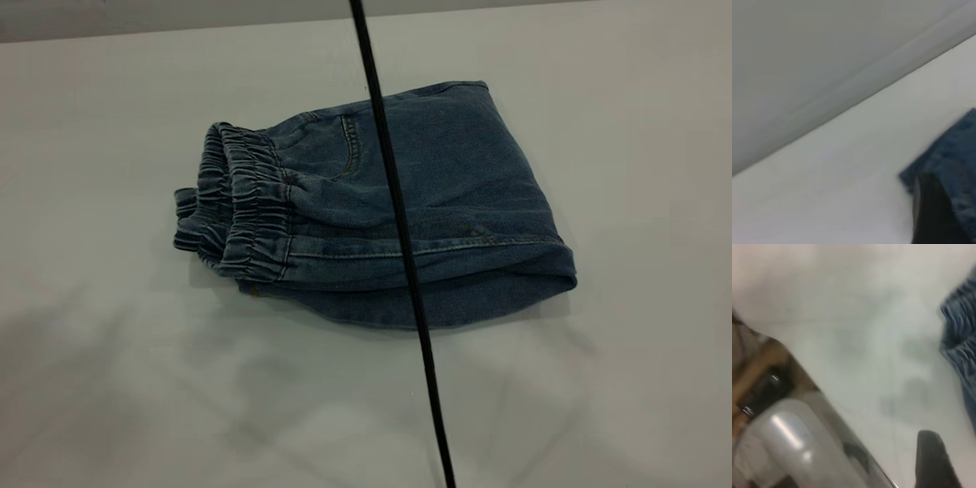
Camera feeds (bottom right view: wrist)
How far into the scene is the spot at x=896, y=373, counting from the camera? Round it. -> 16 in
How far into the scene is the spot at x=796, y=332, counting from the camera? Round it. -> 16 in
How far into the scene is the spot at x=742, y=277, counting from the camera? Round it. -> 17 in
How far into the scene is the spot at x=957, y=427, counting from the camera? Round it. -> 15 in
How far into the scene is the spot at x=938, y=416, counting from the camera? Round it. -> 15 in
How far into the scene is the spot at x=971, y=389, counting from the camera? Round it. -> 14 in
